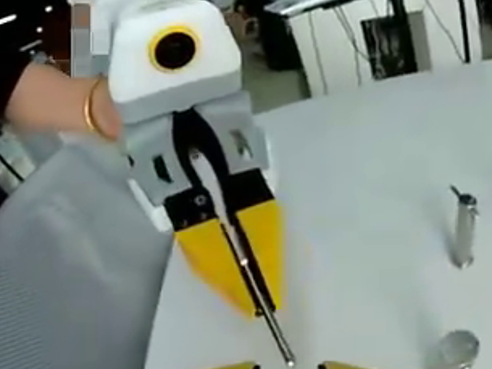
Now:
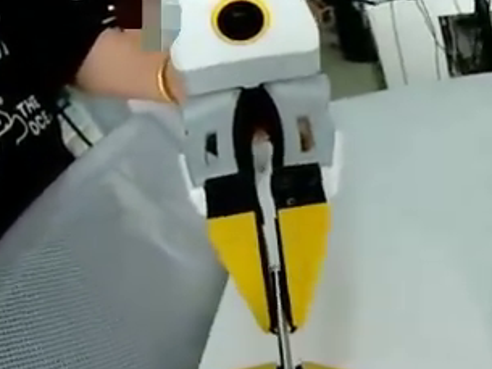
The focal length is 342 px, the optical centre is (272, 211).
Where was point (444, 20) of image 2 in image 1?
[367, 23]
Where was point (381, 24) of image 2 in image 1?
[301, 34]
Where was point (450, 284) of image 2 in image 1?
[365, 282]
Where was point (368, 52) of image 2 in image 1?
[293, 59]
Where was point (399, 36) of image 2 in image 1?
[317, 45]
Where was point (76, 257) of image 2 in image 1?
[20, 288]
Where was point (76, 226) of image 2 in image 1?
[17, 259]
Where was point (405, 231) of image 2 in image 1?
[320, 237]
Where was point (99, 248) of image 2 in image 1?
[39, 279]
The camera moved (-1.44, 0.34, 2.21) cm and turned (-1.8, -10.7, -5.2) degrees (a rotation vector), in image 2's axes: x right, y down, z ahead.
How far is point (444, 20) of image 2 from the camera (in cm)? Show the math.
Match in image 1: (367, 23)
Lens distortion: too large to triangulate
Estimated depth ≈ 154.8 cm
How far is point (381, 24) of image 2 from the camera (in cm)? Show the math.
Match in image 1: (301, 34)
Lens distortion: too large to triangulate
Estimated depth ≈ 165.7 cm
